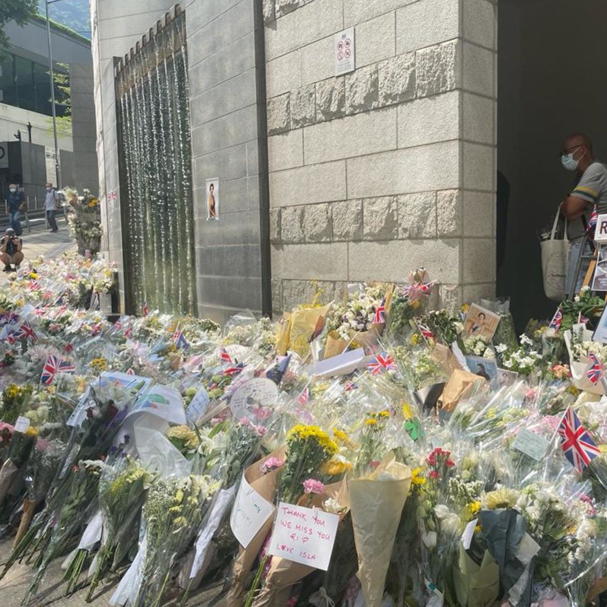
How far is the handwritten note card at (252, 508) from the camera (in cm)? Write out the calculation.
Endpoints: (271, 502), (239, 544)
True size ≈ 19.2 cm
Size in pixels = √((271 − 239)² + (544 − 502)²) = 53 px
Focal length ≈ 630 px
Distance from the camera = focal length × true size ÷ size in pixels = 630 × 19.2 ÷ 53 = 228.2 cm
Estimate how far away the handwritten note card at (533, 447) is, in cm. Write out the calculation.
Endpoints: (515, 435), (547, 452)
True size ≈ 14.6 cm
Size in pixels = √((547 − 515)² + (452 − 435)²) = 36 px
Distance from the camera = focal length × true size ÷ size in pixels = 630 × 14.6 ÷ 36 = 255.5 cm
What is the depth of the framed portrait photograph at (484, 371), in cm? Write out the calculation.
Endpoints: (465, 357), (497, 381)
True size ≈ 26.2 cm
Size in pixels = √((497 − 465)² + (381 − 357)²) = 40 px
Distance from the camera = focal length × true size ÷ size in pixels = 630 × 26.2 ÷ 40 = 412.6 cm
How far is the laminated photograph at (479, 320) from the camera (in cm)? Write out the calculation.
Endpoints: (465, 316), (496, 329)
True size ≈ 25.0 cm
Size in pixels = √((496 − 465)² + (329 − 316)²) = 34 px
Distance from the camera = focal length × true size ÷ size in pixels = 630 × 25.0 ÷ 34 = 463.2 cm
